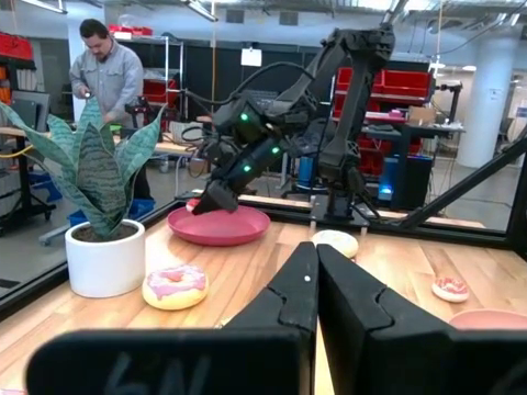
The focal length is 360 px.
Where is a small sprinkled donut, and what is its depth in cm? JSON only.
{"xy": [176, 285], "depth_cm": 44.0}
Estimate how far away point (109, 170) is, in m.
0.41
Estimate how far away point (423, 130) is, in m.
3.25
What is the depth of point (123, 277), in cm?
45.9
